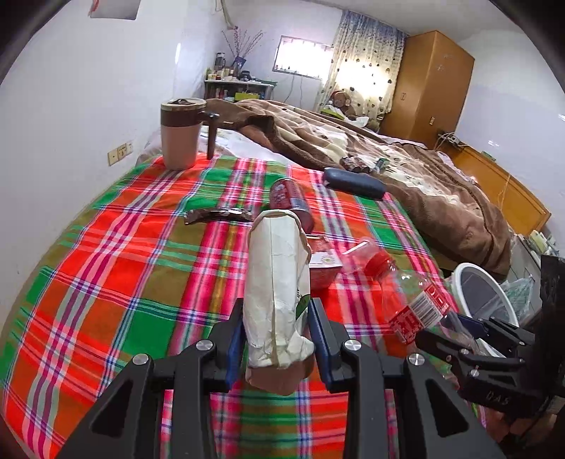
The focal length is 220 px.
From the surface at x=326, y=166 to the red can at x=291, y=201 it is forty-four centimetres.
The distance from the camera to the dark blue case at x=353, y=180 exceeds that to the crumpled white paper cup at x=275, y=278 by thirty-two centimetres.
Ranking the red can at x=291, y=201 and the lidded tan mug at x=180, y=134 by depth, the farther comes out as the lidded tan mug.
